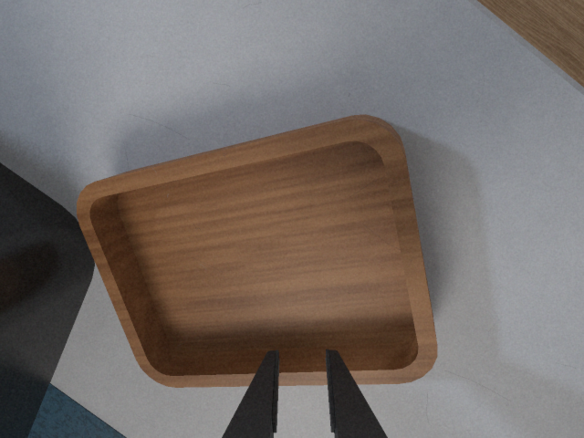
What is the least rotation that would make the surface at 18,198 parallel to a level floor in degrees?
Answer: 90°
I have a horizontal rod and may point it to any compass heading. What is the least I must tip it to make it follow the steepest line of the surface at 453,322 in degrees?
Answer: 0°
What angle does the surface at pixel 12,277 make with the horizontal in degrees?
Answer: 90°
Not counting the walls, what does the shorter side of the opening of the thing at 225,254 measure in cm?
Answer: 8.6cm
